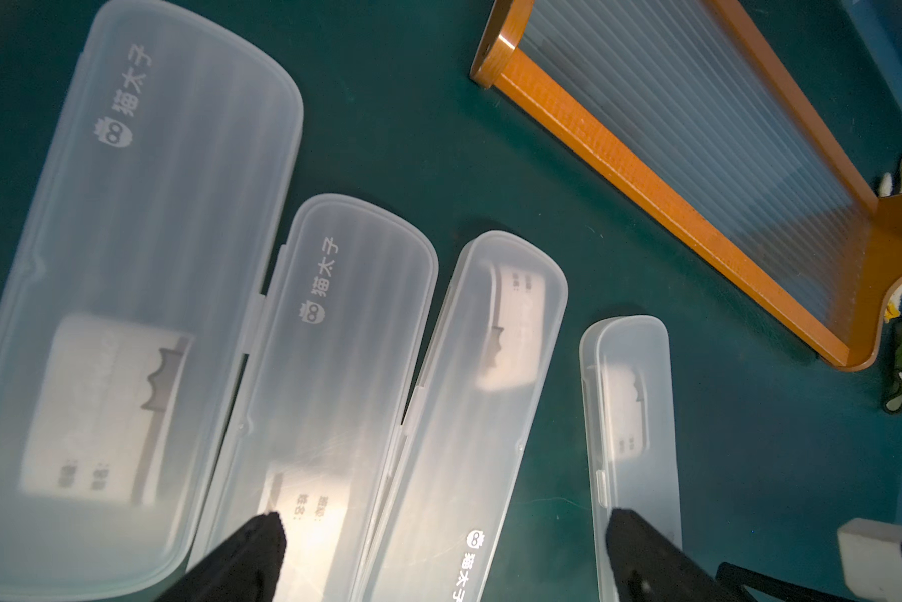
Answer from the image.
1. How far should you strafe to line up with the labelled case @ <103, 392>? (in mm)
Just about 131 mm left.
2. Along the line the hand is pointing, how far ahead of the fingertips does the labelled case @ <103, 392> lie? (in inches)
Estimated 1.6 in.
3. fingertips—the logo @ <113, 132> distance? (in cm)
17.4 cm from the fingertips.
